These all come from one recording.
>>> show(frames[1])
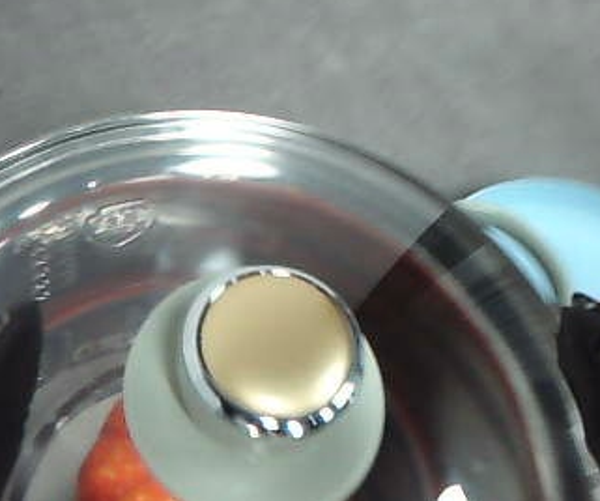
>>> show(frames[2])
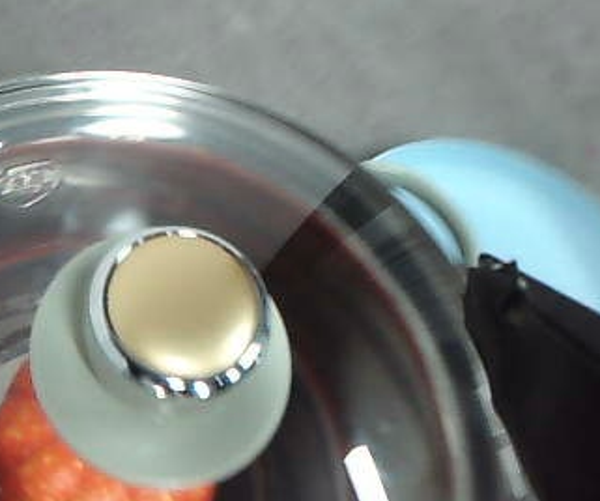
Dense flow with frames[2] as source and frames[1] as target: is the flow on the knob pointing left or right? right
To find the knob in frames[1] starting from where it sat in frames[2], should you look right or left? right
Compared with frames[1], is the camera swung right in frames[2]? yes
